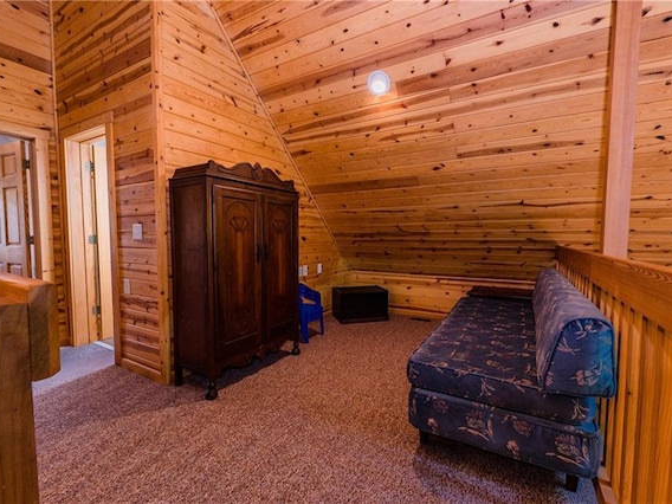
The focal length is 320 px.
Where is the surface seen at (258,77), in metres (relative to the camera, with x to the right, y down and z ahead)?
(-0.71, -1.61, 2.98)

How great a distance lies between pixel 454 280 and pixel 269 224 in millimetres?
2588

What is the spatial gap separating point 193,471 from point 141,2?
10.0 feet

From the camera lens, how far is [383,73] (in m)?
2.41

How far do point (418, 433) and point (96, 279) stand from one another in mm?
3329

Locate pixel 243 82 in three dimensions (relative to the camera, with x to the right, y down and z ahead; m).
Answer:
(-0.85, -1.56, 2.99)

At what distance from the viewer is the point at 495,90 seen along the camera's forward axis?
225cm

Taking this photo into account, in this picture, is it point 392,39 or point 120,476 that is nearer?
point 120,476

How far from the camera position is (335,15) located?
231cm

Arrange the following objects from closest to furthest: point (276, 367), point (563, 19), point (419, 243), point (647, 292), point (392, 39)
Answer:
point (647, 292)
point (563, 19)
point (392, 39)
point (276, 367)
point (419, 243)

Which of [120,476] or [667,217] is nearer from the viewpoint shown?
[120,476]

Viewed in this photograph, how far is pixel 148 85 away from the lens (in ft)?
7.76

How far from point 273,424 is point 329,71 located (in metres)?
2.63

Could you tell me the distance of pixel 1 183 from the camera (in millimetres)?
3215

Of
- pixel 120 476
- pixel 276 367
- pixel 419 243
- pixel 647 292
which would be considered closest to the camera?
pixel 647 292

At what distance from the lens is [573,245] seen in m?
3.02

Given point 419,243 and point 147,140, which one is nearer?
point 147,140

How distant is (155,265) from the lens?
2432mm

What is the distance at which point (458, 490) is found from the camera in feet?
4.65

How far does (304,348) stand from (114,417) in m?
1.56

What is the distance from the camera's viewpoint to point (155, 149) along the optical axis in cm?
234

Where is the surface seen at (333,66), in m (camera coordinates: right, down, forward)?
(-0.02, -1.50, 2.60)

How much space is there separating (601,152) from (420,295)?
8.35 feet
